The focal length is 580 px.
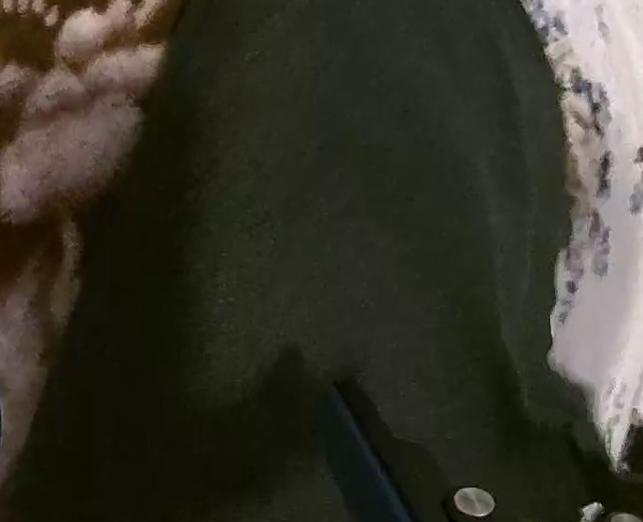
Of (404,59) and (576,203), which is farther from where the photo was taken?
(576,203)

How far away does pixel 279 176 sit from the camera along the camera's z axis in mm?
153

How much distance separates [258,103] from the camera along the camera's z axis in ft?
0.494

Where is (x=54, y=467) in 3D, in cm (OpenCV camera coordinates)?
(-6.6, 5.5, 12.9)

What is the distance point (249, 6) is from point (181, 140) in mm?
45

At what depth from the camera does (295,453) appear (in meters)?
0.158

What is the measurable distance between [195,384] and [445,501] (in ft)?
0.256

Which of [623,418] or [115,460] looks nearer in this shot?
[115,460]

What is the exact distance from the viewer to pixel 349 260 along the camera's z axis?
0.548ft

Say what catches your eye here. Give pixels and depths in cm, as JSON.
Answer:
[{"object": "dark cloth", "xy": [341, 162], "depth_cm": 16.5}]

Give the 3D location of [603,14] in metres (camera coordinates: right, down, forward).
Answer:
(0.287, -0.222, 0.468)

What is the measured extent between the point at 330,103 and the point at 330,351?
0.071m

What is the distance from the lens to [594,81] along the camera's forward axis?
44.1cm

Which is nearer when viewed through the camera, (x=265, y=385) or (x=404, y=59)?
(x=265, y=385)

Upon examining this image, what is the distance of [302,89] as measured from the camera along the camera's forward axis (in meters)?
0.157

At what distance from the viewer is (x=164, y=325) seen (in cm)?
14.0

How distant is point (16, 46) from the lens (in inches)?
4.64

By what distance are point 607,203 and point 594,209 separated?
0.038 meters
